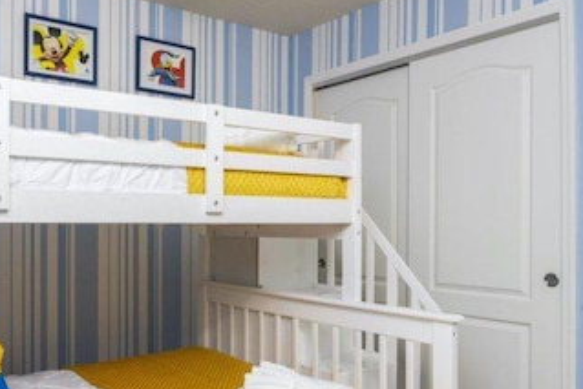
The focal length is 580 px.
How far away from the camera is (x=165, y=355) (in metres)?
2.41

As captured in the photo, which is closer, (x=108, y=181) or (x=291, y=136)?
(x=108, y=181)

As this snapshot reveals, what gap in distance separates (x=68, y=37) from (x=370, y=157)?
5.69ft

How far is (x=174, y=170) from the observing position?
1.65 meters

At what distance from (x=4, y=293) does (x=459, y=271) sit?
2143mm

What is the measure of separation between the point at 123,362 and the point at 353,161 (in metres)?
1.21

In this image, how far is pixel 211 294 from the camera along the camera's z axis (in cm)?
264

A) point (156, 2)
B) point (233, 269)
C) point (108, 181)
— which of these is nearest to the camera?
point (108, 181)

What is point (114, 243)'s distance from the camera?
9.46 feet

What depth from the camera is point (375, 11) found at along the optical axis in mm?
3251

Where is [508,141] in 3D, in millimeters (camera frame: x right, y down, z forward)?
(916, -227, 2731)

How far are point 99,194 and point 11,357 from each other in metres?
1.53

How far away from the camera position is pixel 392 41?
10.4ft

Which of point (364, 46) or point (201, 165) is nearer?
point (201, 165)

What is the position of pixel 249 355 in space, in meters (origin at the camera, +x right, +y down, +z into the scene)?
(-0.19, 0.69, 2.47)

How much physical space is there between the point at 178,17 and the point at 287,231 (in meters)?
1.57

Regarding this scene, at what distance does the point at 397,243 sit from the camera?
10.4 feet

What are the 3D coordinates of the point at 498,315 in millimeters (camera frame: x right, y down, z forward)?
(884, 535, 2743)

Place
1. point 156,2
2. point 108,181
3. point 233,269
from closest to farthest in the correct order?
1. point 108,181
2. point 233,269
3. point 156,2

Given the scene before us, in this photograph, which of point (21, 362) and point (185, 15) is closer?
point (21, 362)

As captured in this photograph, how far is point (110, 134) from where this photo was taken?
2848 mm

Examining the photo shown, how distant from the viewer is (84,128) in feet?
9.17

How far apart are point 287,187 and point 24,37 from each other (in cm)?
158
